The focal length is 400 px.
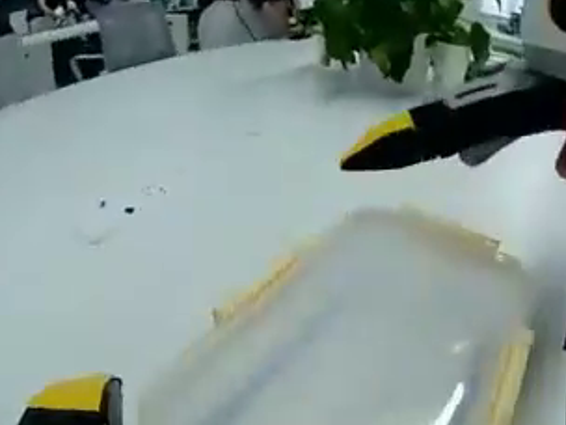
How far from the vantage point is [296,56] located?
101.0 cm

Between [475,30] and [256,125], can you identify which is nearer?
[256,125]

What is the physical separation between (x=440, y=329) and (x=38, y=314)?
0.903 ft

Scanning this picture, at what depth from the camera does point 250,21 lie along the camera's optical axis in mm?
1276

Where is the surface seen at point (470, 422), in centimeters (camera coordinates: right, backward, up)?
(9.3, -17.0, -11.3)

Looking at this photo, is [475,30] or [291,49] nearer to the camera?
[475,30]

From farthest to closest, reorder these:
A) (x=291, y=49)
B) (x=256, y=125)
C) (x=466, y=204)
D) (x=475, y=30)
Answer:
(x=291, y=49) > (x=475, y=30) > (x=256, y=125) > (x=466, y=204)

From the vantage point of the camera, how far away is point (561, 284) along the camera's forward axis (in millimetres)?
256

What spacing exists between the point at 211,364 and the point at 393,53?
0.611 meters

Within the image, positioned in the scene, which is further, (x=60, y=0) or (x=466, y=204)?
(x=60, y=0)

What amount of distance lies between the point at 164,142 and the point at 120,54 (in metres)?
1.789

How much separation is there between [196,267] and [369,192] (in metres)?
0.187

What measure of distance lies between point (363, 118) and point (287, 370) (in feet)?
1.471

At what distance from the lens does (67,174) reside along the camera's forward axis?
1.357ft

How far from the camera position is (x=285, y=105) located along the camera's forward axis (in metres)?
0.621

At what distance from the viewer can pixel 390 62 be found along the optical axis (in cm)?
65.8

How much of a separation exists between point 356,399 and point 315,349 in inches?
1.62

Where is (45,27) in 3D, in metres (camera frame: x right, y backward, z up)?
(-2.468, -3.083, 1.743)

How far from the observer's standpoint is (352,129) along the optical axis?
1.743ft

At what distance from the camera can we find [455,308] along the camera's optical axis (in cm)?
24.4

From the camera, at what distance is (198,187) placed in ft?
1.271

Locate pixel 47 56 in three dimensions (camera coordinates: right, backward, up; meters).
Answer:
(-1.607, -2.113, 0.967)

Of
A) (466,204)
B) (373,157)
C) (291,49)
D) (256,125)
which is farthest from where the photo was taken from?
(291,49)
